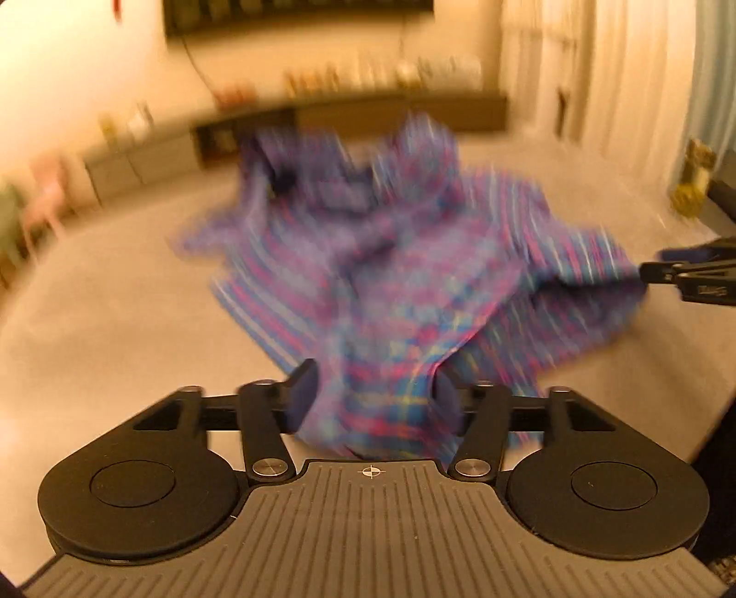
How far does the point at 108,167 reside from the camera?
1.256 meters

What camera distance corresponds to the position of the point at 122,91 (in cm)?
126.3

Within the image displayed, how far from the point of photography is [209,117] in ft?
4.532

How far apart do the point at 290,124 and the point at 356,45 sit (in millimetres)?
633

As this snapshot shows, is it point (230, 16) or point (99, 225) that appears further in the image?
point (230, 16)

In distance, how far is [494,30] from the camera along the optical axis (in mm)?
1698

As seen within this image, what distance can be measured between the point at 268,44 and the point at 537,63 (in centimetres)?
154.1

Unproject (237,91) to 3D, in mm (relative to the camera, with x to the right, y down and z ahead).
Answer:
(-753, -1074, 1474)

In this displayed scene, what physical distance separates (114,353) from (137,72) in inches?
75.12

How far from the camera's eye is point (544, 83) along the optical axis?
5.272 feet

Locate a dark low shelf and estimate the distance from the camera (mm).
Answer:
[350,119], 1580 mm

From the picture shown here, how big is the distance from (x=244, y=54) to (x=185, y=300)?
70.00 inches

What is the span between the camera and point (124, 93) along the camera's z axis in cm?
127.7

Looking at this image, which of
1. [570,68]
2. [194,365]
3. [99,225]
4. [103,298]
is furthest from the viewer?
[570,68]

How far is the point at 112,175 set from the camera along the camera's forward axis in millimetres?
1297

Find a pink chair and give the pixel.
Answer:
[46,193]

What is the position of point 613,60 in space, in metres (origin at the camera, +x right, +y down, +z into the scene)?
(1.339, -1.356, 1.286)

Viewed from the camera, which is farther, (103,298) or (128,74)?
(128,74)

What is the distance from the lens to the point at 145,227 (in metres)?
0.512
